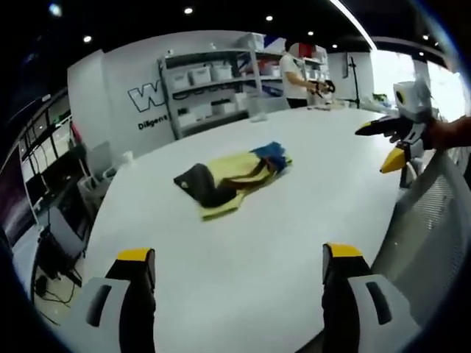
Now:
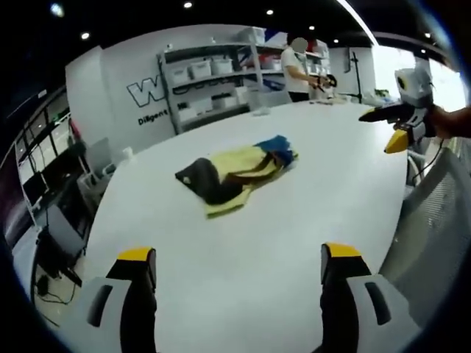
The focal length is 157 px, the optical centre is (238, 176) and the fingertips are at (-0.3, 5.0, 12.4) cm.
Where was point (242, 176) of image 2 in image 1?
[237, 181]
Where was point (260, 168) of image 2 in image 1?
[255, 173]
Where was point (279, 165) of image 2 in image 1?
[272, 171]
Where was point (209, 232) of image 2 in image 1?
[205, 234]
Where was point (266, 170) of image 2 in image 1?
[260, 176]
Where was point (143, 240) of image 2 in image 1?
[141, 241]
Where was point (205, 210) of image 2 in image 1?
[201, 213]
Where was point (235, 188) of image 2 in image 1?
[230, 193]
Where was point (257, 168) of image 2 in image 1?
[251, 173]
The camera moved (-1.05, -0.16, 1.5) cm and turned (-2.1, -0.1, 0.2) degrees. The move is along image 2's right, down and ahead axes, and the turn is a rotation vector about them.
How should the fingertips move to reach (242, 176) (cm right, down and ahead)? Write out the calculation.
In image 1: (237, 181)
Lens distortion: small
Without the rotation = (237, 181) rotated by (2.1, 0.1, -0.2) degrees = (237, 175)
Disparity in x = 237 - 242 = -5 px, too small to triangulate
Estimated depth ≈ 33.0 cm
Right of the camera = (x - centre x) × depth / focal length = (242 - 238) × 33.0 / 157 = 0.8 cm
Down from the camera = (y - centre y) × depth / focal length = (176 - 176) × 33.0 / 157 = 0.0 cm
From the fingertips = (right, down, depth) - fingertips = (0.8, 0.0, 33.0) - (-0.3, 5.0, 12.4) = (1.1, -5.0, 20.6) cm
Between the fingers? no
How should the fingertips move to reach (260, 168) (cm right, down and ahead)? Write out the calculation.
In image 1: (255, 173)
Lens distortion: small
Without the rotation = (255, 173) rotated by (2.1, 0.1, -0.2) degrees = (255, 167)
Disparity in x = 255 - 260 = -5 px, too small to triangulate
Estimated depth ≈ 37.0 cm
Right of the camera ≈ 5.3 cm
Down from the camera ≈ -2.0 cm
From the fingertips = (right, down, depth) - fingertips = (5.3, -2.0, 37.0) - (-0.3, 5.0, 12.4) = (5.6, -7.0, 24.6) cm
Between the fingers? no
